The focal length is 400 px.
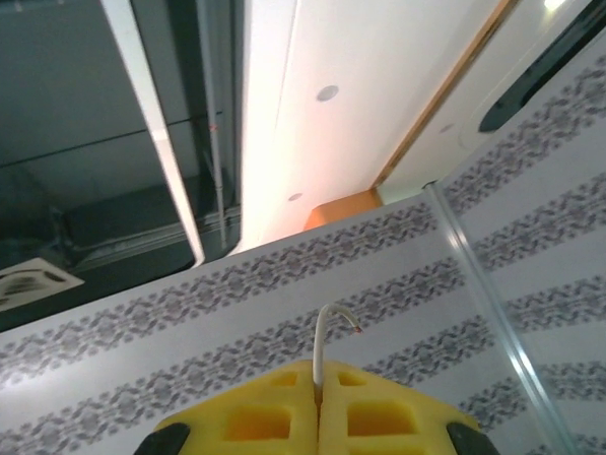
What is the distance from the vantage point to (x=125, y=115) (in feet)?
9.96

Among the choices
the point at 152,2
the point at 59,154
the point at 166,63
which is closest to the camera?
the point at 152,2

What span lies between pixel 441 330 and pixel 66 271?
11.126ft

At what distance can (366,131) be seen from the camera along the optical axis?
120.99 inches

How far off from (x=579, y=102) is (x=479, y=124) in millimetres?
3705

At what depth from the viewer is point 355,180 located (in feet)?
12.81

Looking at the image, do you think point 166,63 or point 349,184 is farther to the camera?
point 349,184

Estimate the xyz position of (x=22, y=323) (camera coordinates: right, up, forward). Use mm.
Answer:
(-2497, -857, 3575)

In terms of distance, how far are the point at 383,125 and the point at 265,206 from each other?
1.26 metres

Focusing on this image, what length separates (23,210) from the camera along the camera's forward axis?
3418 millimetres

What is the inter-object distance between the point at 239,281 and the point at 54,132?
110.92 inches

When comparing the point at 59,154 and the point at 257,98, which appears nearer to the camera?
the point at 257,98

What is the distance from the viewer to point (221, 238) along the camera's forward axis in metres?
4.23

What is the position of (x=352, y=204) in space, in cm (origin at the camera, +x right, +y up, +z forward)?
(51.7, 23.5, 414.0)

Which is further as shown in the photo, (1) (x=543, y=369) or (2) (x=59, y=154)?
(2) (x=59, y=154)

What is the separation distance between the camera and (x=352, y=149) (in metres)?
3.26

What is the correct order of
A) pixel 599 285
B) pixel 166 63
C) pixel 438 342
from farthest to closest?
pixel 166 63 > pixel 438 342 > pixel 599 285

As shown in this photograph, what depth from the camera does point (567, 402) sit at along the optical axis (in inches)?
28.86

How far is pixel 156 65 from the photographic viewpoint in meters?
2.84

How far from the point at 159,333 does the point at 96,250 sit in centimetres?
319.2

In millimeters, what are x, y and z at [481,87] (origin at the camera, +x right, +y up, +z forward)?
(1439, 1124, 3169)

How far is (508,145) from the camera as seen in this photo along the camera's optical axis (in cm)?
69.4

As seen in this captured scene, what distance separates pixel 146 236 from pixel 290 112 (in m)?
1.98
